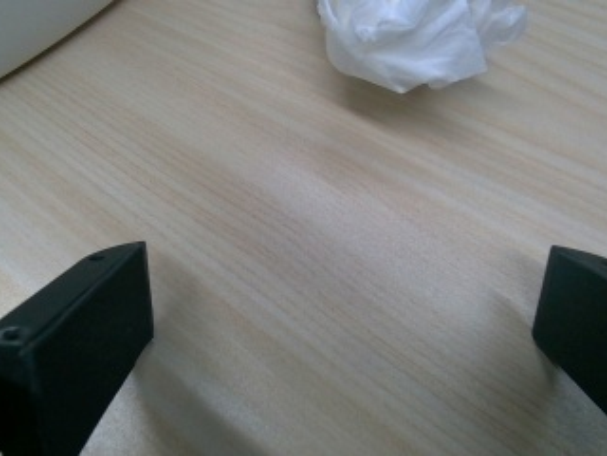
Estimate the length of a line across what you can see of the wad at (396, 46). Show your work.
Real size ~ 4.5 cm
Endpoints: (327, 46), (496, 46)
Apparent size = 496 - 327 = 169 px
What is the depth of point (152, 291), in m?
0.102
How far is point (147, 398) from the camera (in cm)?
9.1
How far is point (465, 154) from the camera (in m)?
0.122
